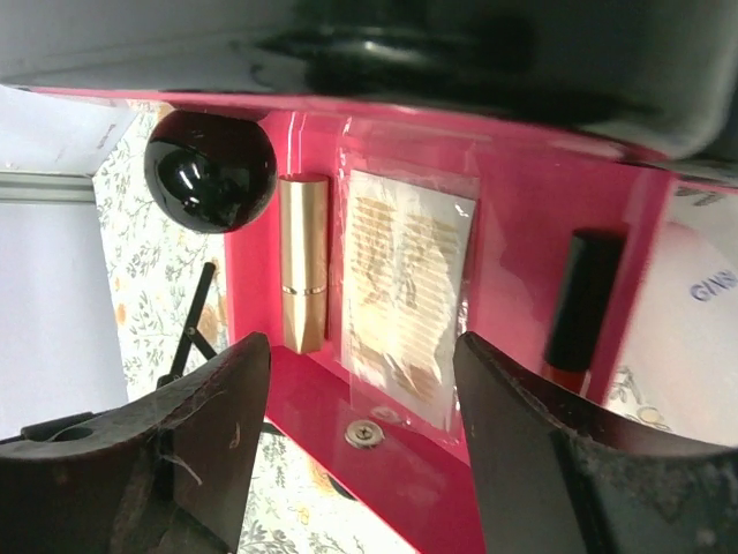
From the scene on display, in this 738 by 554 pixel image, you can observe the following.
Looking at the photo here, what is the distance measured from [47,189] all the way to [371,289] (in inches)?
24.52

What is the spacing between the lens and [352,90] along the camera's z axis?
0.05m

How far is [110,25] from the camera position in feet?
0.25

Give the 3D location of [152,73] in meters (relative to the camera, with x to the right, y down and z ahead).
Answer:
(-0.030, -0.028, 0.069)

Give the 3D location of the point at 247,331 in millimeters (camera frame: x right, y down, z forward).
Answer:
(-60, 27, 245)

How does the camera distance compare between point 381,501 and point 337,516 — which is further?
point 337,516

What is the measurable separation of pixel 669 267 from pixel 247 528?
40.4 centimetres

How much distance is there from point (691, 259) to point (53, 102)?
0.58 m

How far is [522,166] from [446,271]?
45 mm

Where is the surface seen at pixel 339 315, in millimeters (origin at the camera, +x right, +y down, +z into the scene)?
(-13, 17, 222)

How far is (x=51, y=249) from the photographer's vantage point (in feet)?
2.11

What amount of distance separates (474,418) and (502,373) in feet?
0.07

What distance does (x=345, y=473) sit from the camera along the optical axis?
183 millimetres

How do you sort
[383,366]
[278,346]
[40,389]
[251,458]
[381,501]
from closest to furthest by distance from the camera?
[251,458] < [381,501] < [383,366] < [278,346] < [40,389]

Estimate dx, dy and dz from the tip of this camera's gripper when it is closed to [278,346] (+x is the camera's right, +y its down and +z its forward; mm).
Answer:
(-43, 14, 97)

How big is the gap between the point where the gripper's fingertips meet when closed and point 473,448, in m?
0.04

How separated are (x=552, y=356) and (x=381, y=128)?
3.92 inches

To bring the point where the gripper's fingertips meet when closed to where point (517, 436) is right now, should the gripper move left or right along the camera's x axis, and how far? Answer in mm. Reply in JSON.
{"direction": "right", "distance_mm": 29}

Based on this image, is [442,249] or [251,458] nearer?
[251,458]

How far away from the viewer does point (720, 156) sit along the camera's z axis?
8.3 cm

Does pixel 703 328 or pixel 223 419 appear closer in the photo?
pixel 223 419

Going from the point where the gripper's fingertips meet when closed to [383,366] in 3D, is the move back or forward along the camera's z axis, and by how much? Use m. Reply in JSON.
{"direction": "forward", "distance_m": 0.059}

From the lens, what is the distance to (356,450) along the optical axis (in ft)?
0.63

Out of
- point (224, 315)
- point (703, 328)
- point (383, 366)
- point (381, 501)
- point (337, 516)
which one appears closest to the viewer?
point (703, 328)

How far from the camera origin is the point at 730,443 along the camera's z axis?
0.472ft

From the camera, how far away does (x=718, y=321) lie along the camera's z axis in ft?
0.48

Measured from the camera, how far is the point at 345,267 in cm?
21.3
